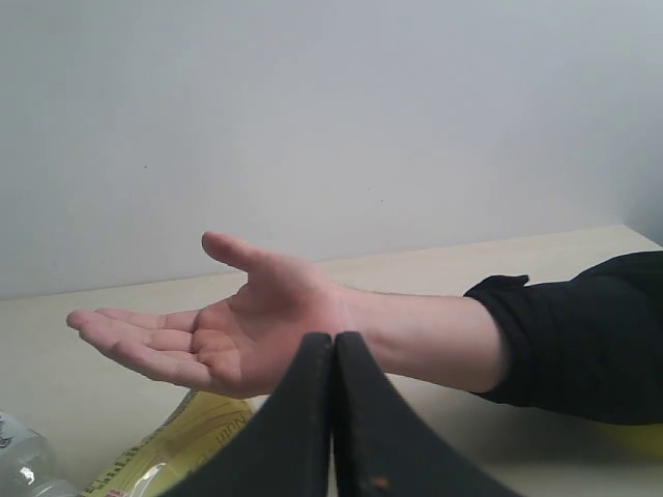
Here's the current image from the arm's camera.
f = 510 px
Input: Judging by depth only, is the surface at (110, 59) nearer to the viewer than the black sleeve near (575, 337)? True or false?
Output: false
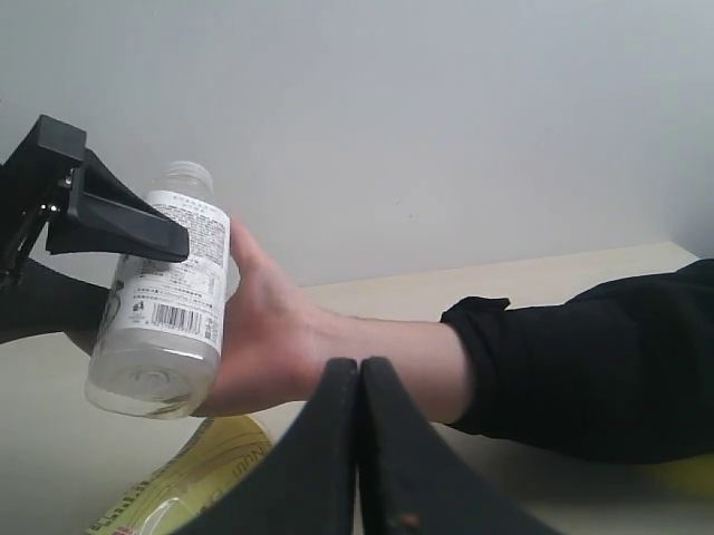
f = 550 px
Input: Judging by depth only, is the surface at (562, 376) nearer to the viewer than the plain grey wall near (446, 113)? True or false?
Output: true
